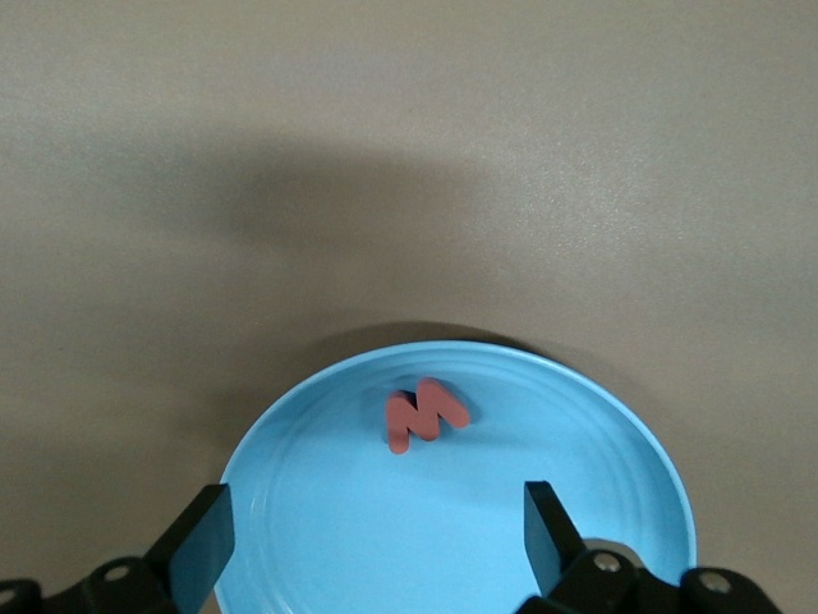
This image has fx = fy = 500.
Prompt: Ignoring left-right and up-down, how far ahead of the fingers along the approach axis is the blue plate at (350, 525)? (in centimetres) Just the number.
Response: 5.4

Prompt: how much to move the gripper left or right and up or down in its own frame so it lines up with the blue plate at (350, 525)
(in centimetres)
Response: left by 1.6 / down by 4.4

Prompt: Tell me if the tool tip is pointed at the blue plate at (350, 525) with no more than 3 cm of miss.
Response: no

